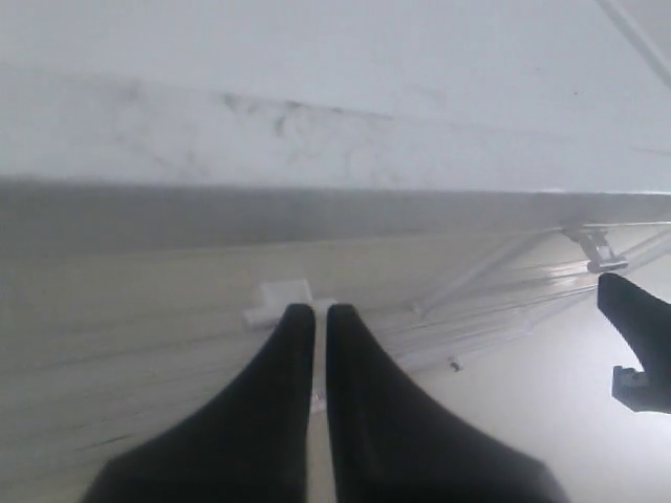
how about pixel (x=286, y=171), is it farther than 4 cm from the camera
yes
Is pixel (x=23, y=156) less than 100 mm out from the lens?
yes
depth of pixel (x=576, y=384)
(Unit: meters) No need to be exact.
I'd estimate 0.47 m.
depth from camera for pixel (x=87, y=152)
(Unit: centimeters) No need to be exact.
Around 7 cm.
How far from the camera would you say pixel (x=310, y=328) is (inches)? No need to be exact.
4 in from the camera.
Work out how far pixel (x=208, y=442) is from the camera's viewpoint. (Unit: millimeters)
That's 61 mm.
